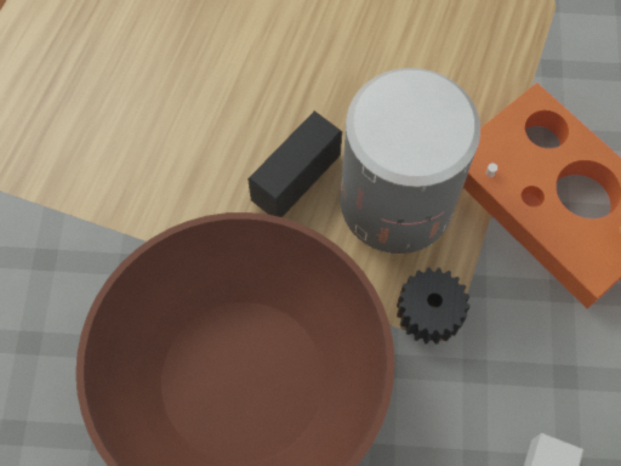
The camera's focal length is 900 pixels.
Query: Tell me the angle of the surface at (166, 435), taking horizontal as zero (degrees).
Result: 37
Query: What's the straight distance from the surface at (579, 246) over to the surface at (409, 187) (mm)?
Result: 140
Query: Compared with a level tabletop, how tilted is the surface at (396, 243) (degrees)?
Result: 90
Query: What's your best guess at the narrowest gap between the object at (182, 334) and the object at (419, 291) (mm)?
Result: 25
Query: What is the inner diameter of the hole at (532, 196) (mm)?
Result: 15
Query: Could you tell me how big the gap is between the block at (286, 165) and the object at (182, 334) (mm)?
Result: 24
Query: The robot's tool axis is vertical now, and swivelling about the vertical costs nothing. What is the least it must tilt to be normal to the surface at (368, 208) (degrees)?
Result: 90
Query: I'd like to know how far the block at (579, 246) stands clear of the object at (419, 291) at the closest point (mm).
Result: 54
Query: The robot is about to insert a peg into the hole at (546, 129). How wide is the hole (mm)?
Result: 29
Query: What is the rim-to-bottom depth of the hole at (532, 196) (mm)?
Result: 11
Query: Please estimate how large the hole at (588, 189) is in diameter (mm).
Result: 42
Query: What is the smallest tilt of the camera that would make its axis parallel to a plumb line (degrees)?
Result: 22
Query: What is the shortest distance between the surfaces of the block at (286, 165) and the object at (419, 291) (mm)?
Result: 91
